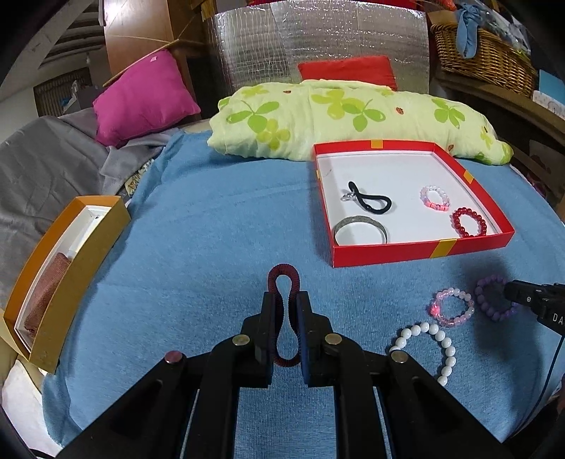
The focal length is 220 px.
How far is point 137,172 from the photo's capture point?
1.541 ft

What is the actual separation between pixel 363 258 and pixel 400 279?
0.045 m

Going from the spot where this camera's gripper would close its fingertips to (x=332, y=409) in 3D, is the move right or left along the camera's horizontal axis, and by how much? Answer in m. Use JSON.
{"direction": "right", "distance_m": 0.038}

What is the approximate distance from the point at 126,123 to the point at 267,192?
0.587 m

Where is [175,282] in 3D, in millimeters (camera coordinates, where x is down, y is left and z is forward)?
(48, 126, 232)

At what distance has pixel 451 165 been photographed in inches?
11.67

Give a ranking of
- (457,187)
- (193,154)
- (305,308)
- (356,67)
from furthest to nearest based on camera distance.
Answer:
1. (356,67)
2. (193,154)
3. (457,187)
4. (305,308)

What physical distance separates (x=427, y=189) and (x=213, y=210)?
0.337 meters

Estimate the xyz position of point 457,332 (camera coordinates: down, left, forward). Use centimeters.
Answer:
(8.2, -15.9, 13.6)

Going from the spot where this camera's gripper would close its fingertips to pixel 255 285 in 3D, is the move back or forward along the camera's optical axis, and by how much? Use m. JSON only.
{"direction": "forward", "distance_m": 0.084}

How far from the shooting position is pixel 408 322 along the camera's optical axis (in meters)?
0.158

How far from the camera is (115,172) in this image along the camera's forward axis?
1.428ft

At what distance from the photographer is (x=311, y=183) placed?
339 millimetres

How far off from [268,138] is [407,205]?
0.277m

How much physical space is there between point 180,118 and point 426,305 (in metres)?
0.802

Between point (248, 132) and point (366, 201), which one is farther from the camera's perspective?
point (248, 132)

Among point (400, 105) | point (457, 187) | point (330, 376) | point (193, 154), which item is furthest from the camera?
point (193, 154)

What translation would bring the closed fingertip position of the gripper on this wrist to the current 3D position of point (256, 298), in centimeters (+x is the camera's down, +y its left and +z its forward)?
(1.9, 2.4, 7.3)

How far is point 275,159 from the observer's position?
432 mm

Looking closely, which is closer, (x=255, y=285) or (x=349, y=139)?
(x=255, y=285)

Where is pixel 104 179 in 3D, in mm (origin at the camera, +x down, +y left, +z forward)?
(-173, 493, 433)

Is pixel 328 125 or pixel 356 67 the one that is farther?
pixel 356 67

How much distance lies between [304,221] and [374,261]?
0.105m

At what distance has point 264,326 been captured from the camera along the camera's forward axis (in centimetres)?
9.0

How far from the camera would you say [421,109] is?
0.334m

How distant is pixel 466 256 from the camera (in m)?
0.187

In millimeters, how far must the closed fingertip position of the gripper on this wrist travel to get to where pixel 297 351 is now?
64
